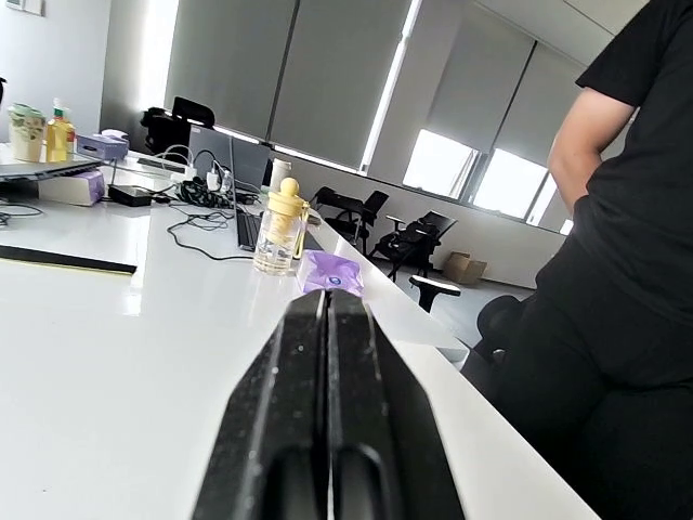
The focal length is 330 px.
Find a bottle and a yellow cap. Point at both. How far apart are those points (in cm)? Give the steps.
Bottle: pixel (279, 228), depth ~ 61.5 cm
Yellow cap: pixel (285, 203), depth ~ 59.8 cm
Offset in the image plane ~ 4.5 cm
Depth offset = 61.5 - 59.8 = 1.7 cm
Distance = sqrt(offset in the image plane**2 + depth offset**2) = sqrt(4.5**2 + 1.7**2) = 4.8 cm
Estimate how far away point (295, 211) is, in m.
0.606
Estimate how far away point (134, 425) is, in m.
0.262
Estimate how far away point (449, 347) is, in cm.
56.9
